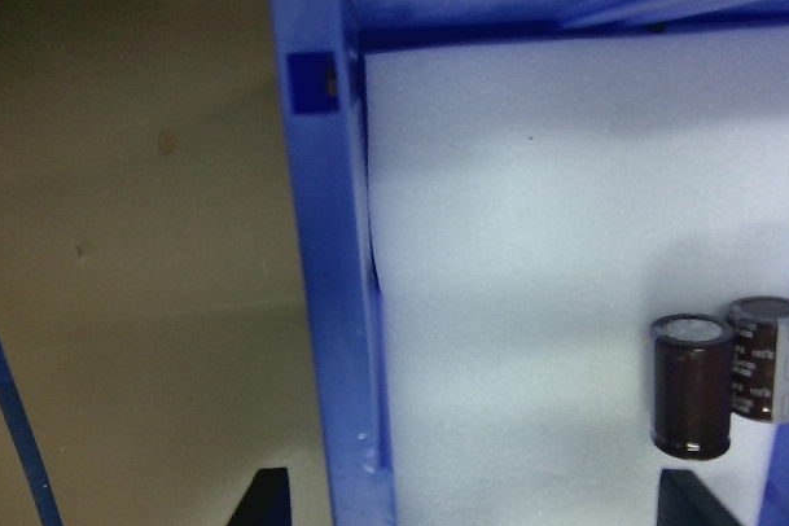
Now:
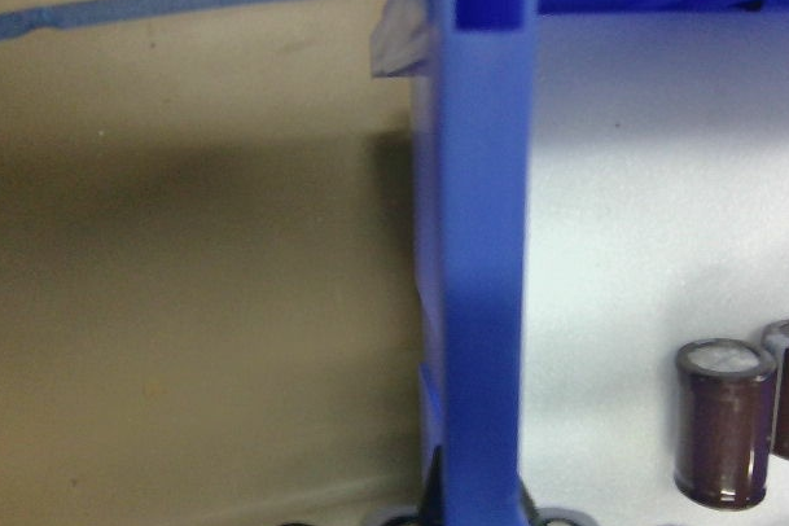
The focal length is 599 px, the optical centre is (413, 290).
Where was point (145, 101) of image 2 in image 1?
out of view
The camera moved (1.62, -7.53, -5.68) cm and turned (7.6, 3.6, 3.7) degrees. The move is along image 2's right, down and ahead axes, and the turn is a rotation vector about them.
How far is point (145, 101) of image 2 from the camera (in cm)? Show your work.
In image 1: out of view, so can't triangulate
Estimated depth ~ 26.2 cm
